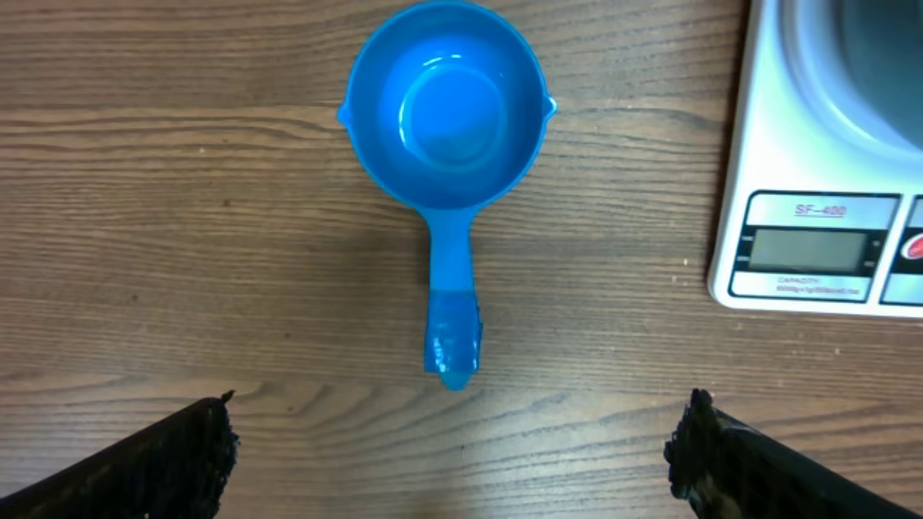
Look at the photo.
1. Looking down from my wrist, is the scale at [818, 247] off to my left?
No
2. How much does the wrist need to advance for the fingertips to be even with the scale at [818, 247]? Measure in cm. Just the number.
13.5
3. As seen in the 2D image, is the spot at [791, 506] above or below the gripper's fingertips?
Below
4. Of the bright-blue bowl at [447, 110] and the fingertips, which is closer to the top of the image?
The bright-blue bowl at [447, 110]
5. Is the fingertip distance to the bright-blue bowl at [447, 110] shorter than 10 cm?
No
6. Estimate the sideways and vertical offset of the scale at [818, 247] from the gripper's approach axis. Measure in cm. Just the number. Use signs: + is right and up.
[17.3, -2.1]
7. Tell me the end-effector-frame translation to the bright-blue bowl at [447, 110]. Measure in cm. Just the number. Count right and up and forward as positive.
[-0.8, 3.6, 18.0]
